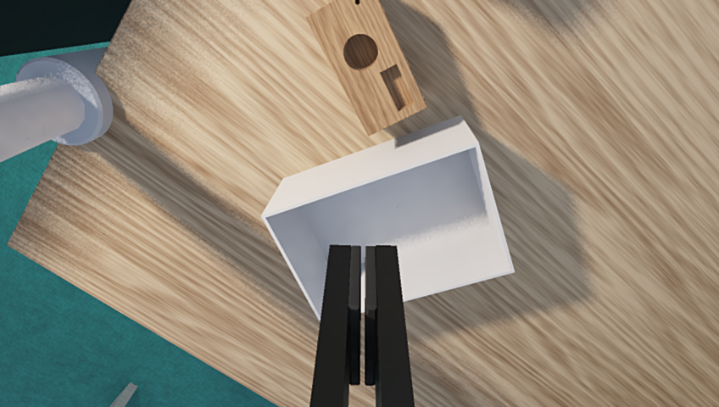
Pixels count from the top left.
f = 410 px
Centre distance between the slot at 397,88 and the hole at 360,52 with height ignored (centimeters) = 4.3 cm
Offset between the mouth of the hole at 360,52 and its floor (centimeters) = 2.4 cm
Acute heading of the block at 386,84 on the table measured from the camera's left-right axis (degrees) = 62°
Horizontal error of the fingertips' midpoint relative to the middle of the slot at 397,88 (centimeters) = 1.7 cm
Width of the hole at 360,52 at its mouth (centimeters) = 2.9 cm
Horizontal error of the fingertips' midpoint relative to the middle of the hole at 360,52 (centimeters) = 2.6 cm
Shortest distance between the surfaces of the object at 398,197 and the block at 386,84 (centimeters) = 2.7 cm
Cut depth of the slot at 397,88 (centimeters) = 1.0 cm
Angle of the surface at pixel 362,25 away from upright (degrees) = 90°
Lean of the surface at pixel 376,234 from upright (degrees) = 90°
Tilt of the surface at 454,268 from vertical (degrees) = 0°
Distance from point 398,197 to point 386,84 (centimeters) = 13.7 cm
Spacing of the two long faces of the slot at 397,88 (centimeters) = 1.6 cm
